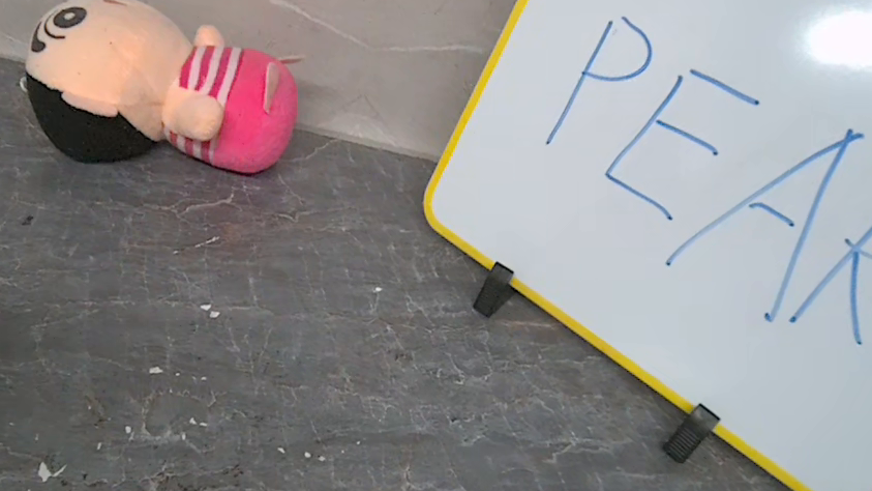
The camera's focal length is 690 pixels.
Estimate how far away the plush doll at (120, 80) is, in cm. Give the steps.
True span ≈ 16.8 cm
Endpoints: (25, 74), (295, 93)
Span in pixels = √((295 - 25)² + (93 - 74)²) = 271 px
Depth = focal length · true span / span in pixels = 690 · 16.8 / 271 = 42.8 cm
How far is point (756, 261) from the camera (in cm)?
36.4
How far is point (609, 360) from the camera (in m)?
0.435
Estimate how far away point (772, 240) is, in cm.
36.0
